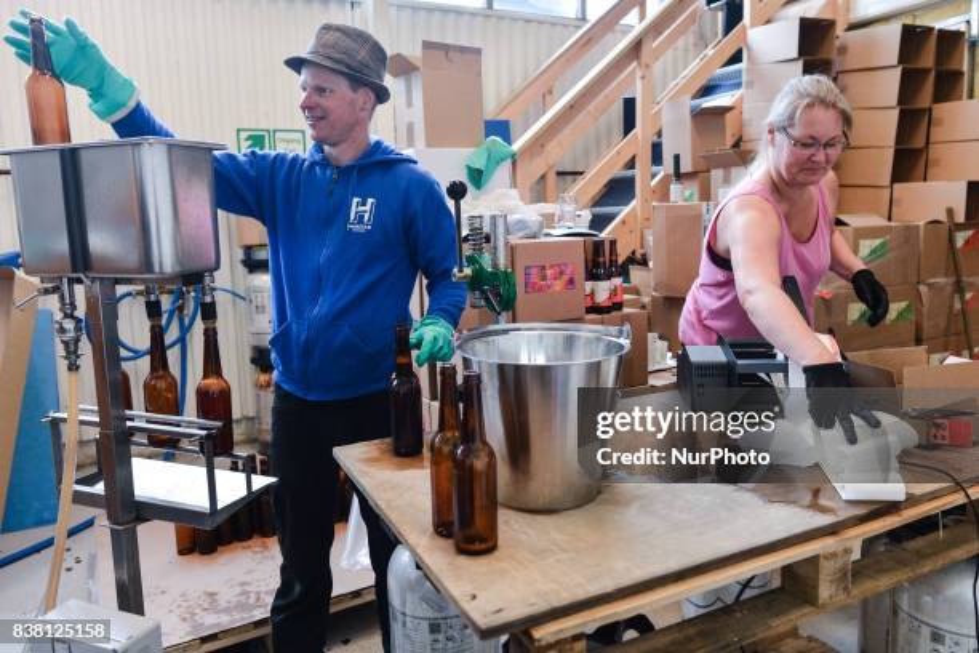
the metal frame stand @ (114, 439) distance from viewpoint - 168.1cm.
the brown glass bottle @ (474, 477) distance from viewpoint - 149.8cm.
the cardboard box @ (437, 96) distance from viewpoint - 314.8cm.
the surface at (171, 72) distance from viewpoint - 385.3cm.
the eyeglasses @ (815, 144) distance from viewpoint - 198.7cm.
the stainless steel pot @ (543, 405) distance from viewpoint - 152.2cm.
